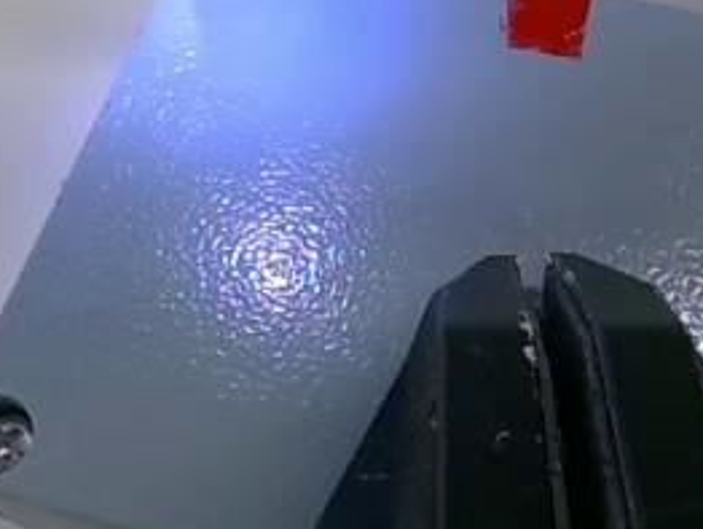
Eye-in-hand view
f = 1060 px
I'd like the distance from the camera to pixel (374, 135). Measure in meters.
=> The camera is separated from pixel (374, 135) by 0.106 meters.
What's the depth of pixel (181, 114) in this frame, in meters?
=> The depth of pixel (181, 114) is 0.107 meters.
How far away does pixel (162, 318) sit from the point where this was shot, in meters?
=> Pixel (162, 318) is at a depth of 0.099 meters.
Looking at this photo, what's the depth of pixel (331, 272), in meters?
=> Relative to the camera, pixel (331, 272) sits at a depth of 0.100 meters.
